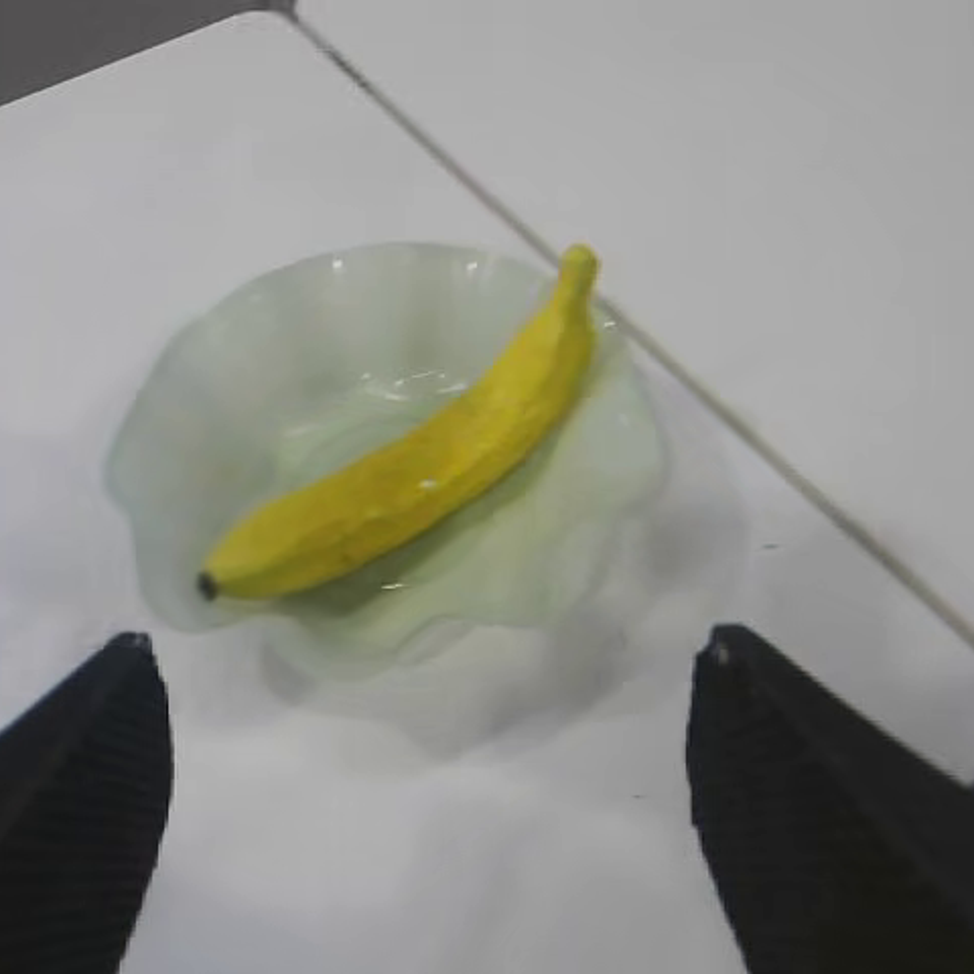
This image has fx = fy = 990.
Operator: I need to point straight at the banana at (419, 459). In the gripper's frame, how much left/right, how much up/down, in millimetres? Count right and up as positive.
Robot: (3, -105)
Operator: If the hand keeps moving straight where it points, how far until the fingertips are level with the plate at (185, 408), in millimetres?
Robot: 317
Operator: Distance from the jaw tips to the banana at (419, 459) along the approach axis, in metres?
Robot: 0.281
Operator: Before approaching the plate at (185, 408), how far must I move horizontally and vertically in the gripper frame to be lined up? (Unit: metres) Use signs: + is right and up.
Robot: (-0.101, -0.095)
